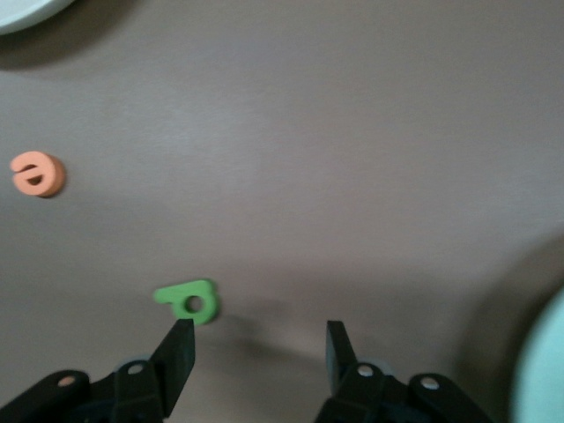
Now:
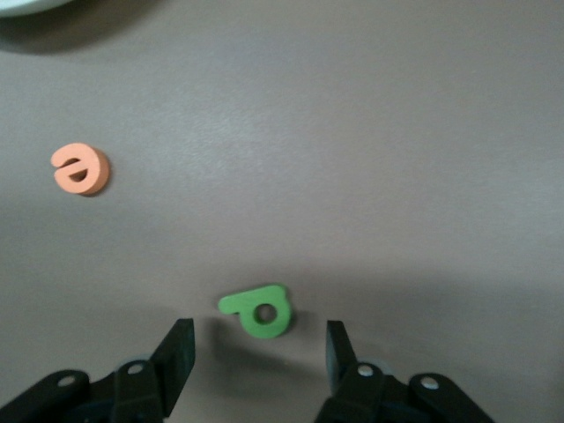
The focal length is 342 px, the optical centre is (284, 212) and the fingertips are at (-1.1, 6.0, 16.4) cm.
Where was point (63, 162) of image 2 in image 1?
[21, 168]
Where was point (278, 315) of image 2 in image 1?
[205, 306]
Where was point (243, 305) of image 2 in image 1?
[174, 296]
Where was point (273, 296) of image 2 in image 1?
[201, 289]
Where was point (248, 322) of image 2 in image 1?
[178, 311]
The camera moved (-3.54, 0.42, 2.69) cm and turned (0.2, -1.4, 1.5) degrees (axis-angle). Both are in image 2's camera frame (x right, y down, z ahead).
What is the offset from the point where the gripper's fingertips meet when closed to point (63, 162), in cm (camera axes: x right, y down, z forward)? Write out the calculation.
Same point in image 1: (21, 168)
Lens distortion: small
With the camera's turn undone = (21, 168) rotated by (-0.2, 1.4, -1.5) degrees = (33, 177)
Shift in x = 33 - 63 = -30 px
Pixels from centre = 33 - 284 = -251 px
Depth = (focal length * move right - pixels from centre * move ahead) / shift = (342 * (-3.54) - (-251) * 2.69) / (-30) = (-1210.68 - (-675.19)) / (-30) = -535.49 / (-30) = 17.8 cm
Right of the camera: about -11.7 cm
Down from the camera: about -2.7 cm
Offset = (right, down, depth) - fingertips = (-11.7, -2.7, 17.8) - (-1.1, 6.0, 16.4) = (-10.6, -8.7, 1.4) cm
Between the fingers? no
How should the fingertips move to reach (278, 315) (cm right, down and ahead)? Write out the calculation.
Same point in image 1: (205, 306)
Lens distortion: small
With the camera's turn undone = (205, 306) rotated by (-0.2, 1.4, -1.5) degrees = (216, 309)
Shift in x = 216 - 278 = -62 px
Pixels from centre = 216 - 284 = -68 px
Depth = (focal length * move right - pixels from centre * move ahead) / shift = (342 * (-3.54) - (-68) * 2.69) / (-62) = (-1210.68 - (-182.92)) / (-62) = -1027.76 / (-62) = 16.6 cm
Right of the camera = (x - centre x) * depth / focal length = (278 - 284) * 16.6 / 342 = -0.3 cm
Down from the camera = (y - centre y) * depth / focal length = (315 - 212) * 16.6 / 342 = 5.0 cm
Offset = (right, down, depth) - fingertips = (-0.3, 5.0, 16.6) - (-1.1, 6.0, 16.4) = (0.8, -1.0, 0.2) cm
Between the fingers? yes
